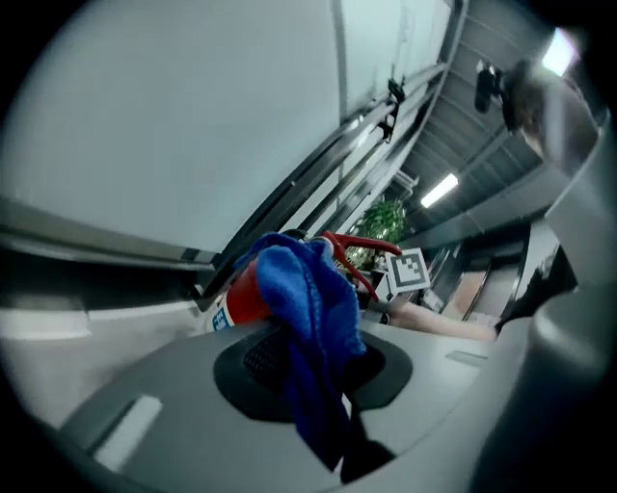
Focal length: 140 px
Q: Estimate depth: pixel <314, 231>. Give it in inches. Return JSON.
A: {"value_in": 45.1}
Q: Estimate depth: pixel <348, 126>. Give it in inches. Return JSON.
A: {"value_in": 17.2}
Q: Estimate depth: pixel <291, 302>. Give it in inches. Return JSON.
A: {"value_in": 3.6}
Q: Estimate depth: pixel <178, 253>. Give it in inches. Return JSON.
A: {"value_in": 11.5}
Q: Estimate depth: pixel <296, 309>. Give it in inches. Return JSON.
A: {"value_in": 3.5}
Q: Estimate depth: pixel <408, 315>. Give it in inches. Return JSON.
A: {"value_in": 8.0}
